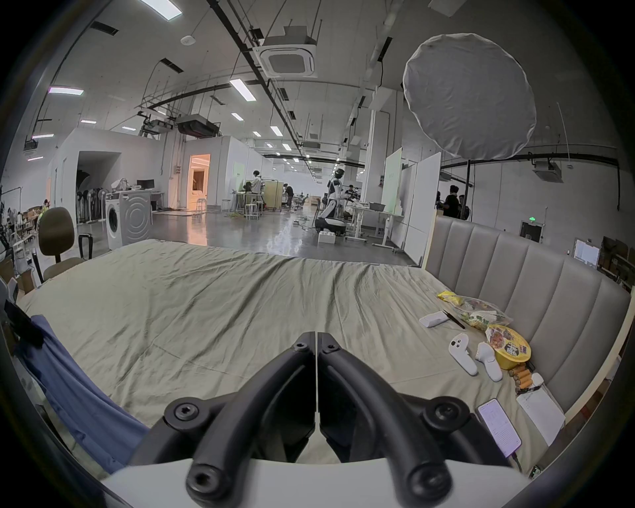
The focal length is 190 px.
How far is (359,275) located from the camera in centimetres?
87.3

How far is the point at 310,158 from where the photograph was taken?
6722 mm

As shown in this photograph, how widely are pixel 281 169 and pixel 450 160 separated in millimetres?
7649

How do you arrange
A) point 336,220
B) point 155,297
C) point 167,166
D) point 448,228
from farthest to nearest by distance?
point 167,166
point 336,220
point 448,228
point 155,297

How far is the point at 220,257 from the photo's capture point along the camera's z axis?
2.874 ft

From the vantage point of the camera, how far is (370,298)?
2.216 feet

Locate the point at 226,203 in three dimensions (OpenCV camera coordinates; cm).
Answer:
(-338.8, -190.5, 632.1)

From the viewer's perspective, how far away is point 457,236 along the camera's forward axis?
0.766 metres

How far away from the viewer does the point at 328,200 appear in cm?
421.1

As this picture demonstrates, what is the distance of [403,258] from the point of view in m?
3.207

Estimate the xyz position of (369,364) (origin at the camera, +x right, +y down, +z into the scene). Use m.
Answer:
(0.118, 0.252, 0.373)

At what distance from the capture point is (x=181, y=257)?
792mm

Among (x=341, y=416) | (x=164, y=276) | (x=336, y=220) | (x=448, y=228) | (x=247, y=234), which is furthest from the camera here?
(x=336, y=220)

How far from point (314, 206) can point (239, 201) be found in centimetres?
280.1

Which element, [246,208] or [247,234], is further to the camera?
[246,208]

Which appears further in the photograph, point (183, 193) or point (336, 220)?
point (183, 193)

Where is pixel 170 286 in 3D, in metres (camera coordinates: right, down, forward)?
(-0.530, 0.116, 0.538)

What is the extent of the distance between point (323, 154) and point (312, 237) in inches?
185.82

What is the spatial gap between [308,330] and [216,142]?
794.4 cm

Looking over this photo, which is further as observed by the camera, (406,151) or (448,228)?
(406,151)

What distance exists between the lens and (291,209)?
691.2 cm

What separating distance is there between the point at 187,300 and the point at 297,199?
6.759m

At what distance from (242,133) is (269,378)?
8.804m
